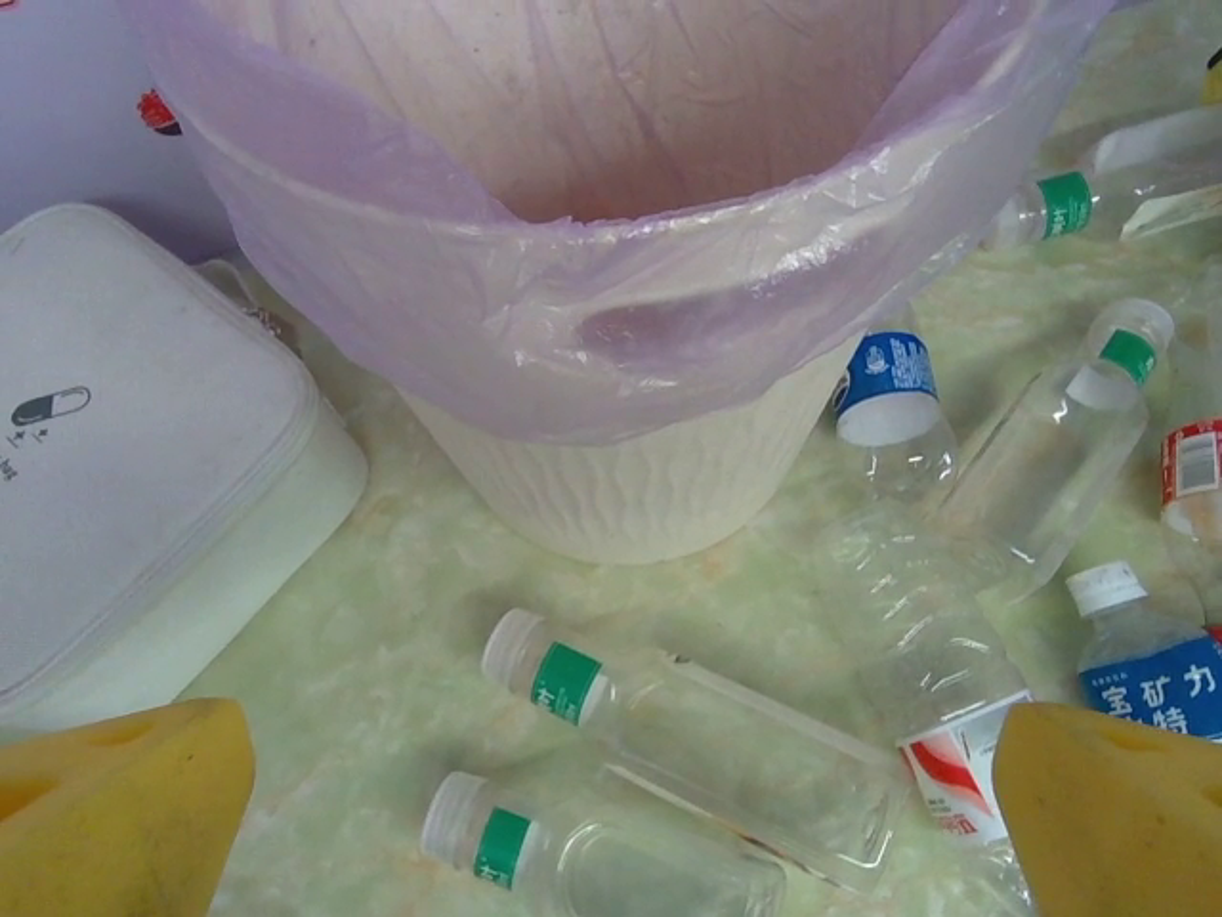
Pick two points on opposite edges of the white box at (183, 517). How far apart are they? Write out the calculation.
True size ≈ 24.0 cm
Opposite edges: (183, 264), (183, 686)
Size in pixels = 686 − 264 = 422 px
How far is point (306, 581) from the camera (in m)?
0.443
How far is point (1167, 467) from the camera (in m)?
0.418
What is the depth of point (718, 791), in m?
0.382
